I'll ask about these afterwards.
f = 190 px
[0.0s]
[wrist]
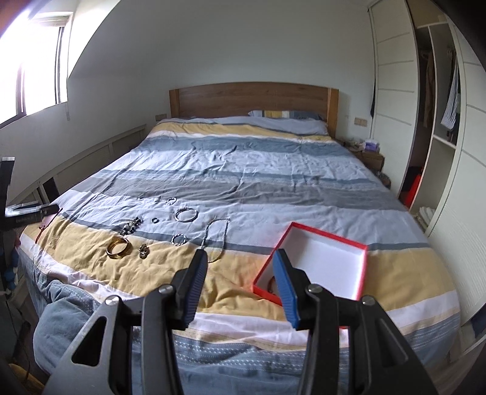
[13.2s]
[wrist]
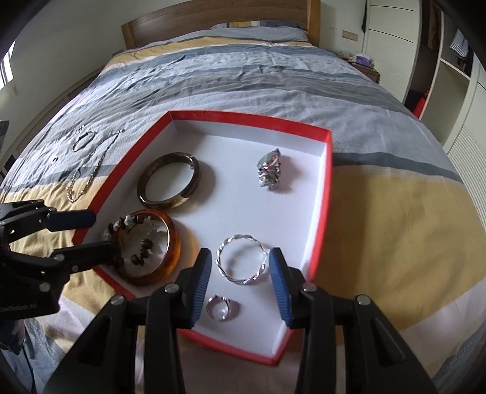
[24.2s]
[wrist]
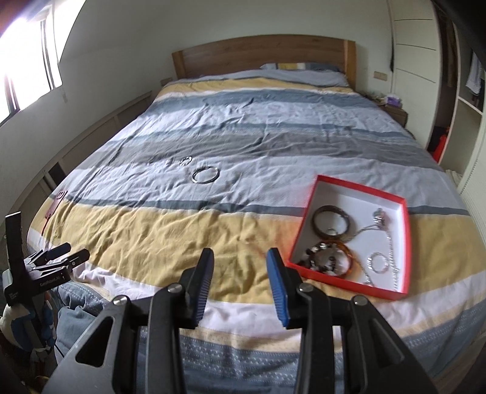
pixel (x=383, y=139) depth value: 52.2 centimeters.
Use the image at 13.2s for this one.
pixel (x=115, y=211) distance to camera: 17.7 centimeters.
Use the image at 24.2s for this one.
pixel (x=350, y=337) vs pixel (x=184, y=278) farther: Pixel (x=184, y=278).
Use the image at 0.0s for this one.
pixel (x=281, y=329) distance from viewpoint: 26.5 centimeters.
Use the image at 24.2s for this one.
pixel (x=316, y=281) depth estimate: 24.7 centimeters.
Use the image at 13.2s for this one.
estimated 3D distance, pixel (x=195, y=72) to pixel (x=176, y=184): 48.3 centimeters.
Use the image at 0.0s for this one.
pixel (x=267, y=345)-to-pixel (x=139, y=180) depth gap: 54.1 centimeters.
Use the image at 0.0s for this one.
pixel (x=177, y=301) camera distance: 7.2 centimeters.
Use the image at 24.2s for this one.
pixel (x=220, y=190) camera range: 41.9 centimeters.
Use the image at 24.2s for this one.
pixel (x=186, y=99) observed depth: 120.0 centimeters.
